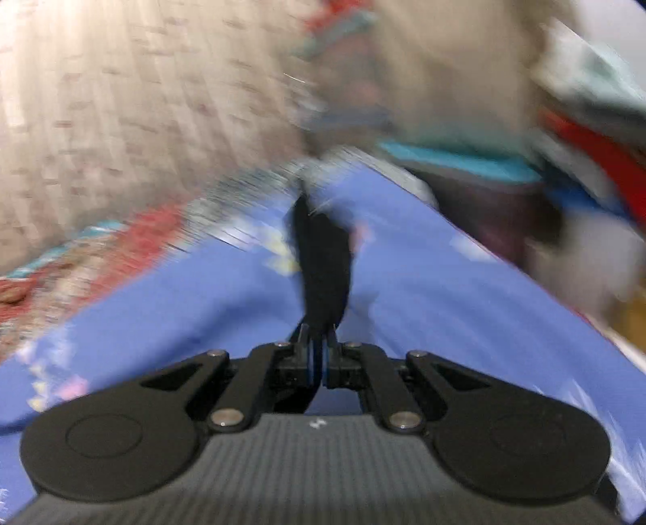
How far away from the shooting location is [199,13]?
2.520ft

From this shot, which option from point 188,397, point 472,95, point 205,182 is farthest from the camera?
point 205,182

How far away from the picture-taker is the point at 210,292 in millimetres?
468

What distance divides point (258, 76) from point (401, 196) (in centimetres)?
80.3

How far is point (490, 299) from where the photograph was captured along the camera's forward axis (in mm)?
364

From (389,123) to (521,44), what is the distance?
444 mm

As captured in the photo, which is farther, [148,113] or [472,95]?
[148,113]

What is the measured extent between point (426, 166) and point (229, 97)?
80.5 centimetres

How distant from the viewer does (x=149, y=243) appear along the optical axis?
649mm

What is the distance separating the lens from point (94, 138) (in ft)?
2.686

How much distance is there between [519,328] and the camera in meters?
0.310

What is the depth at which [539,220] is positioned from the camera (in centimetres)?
36.9

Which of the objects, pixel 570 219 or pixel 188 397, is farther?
pixel 570 219

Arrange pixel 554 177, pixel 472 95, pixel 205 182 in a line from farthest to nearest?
1. pixel 205 182
2. pixel 472 95
3. pixel 554 177

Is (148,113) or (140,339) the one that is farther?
(148,113)

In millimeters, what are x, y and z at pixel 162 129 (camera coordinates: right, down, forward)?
(-576, -470, 923)

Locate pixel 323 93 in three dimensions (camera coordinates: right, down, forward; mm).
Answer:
(18, -617, 1019)

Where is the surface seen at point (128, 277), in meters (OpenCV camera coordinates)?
(-0.406, 0.045, 0.546)

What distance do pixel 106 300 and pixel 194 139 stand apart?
738 mm

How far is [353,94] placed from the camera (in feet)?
2.673

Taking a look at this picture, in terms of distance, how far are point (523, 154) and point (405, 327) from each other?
0.309 m

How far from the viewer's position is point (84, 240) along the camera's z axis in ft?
2.740

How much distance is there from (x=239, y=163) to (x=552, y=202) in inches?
41.15
